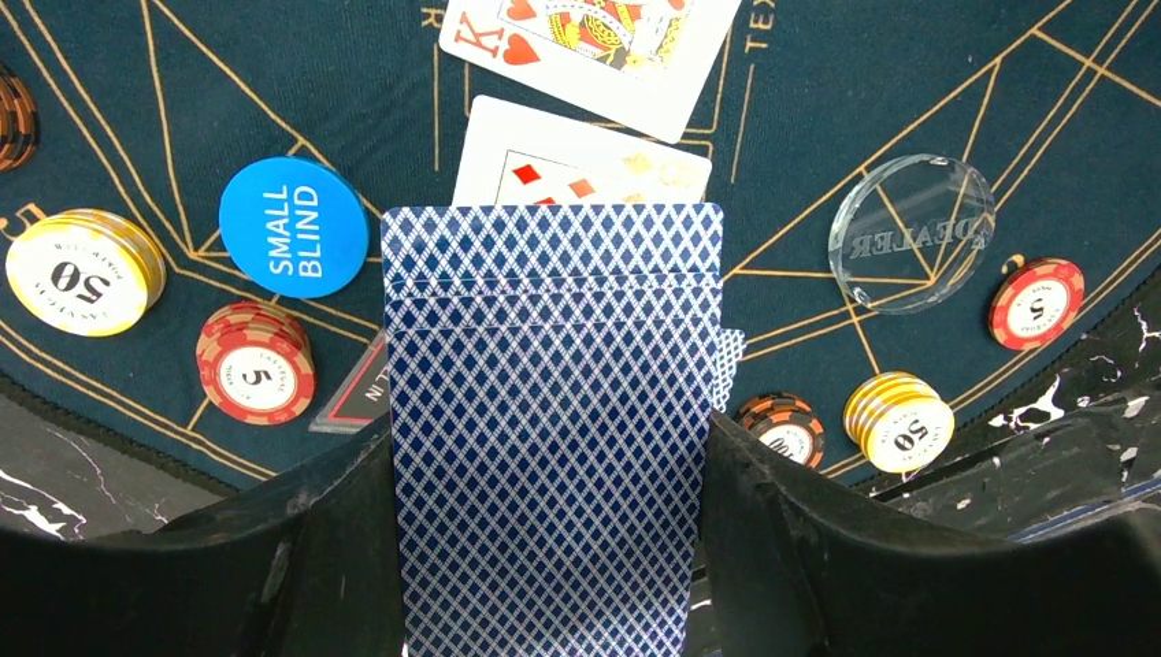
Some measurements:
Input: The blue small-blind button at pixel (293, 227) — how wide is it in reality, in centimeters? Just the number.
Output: 5.0
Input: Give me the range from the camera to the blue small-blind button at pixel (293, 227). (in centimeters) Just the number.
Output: 20.4
